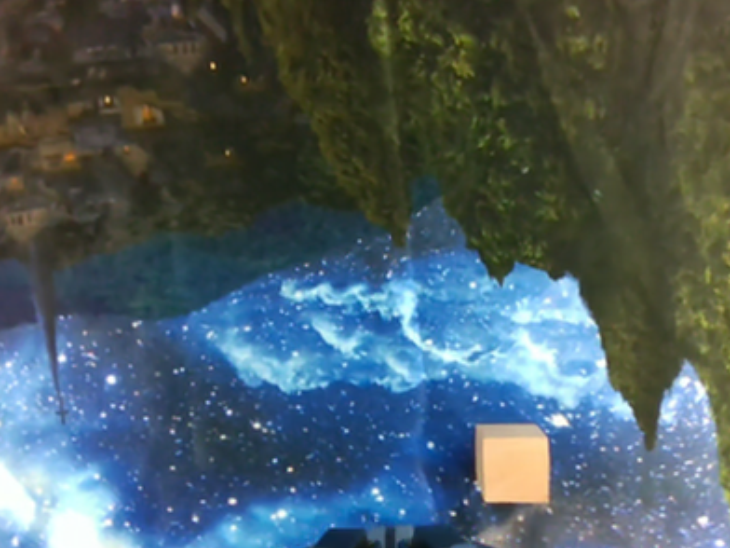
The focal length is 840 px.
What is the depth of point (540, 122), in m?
0.389
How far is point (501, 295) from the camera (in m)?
0.396
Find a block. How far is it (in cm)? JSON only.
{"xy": [511, 444], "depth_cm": 37.3}
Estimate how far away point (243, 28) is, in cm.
38.3
